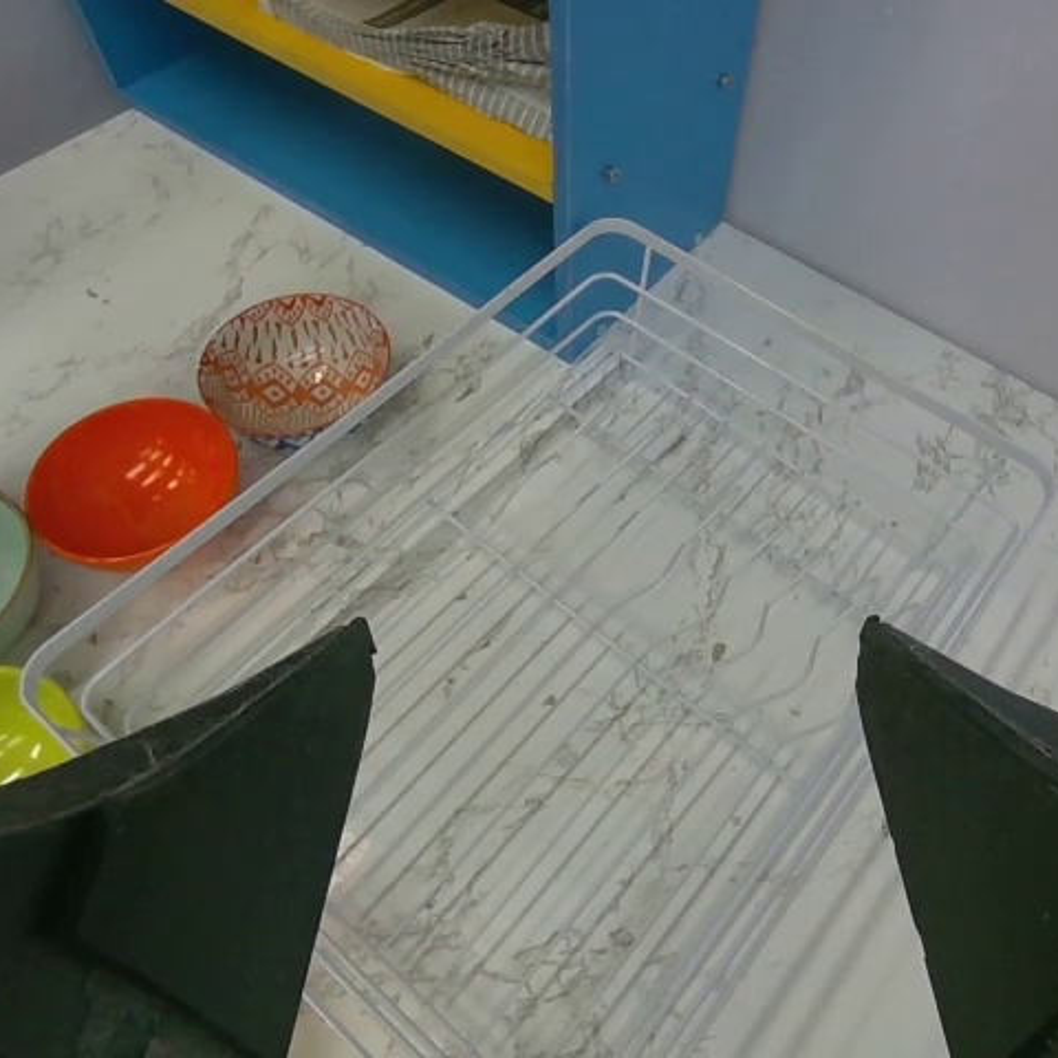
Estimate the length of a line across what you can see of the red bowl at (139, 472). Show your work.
Real size ≈ 11.1 cm
Edge pixels: (44, 540), (214, 418)
Size in pixels = sqrt((214 - 44)^2 + (540 - 418)^2) = 209 px
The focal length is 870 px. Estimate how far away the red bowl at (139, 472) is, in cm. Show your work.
Distance from the camera = focal length * real size / size in pixels = 870 * 11.1 / 209 = 46.2 cm
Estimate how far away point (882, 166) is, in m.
0.591
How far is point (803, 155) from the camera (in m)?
0.624
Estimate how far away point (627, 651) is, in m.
0.502
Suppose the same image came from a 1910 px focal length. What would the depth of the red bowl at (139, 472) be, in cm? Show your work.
Distance from the camera = focal length * real size / size in pixels = 1910 * 11.1 / 209 = 101.4 cm
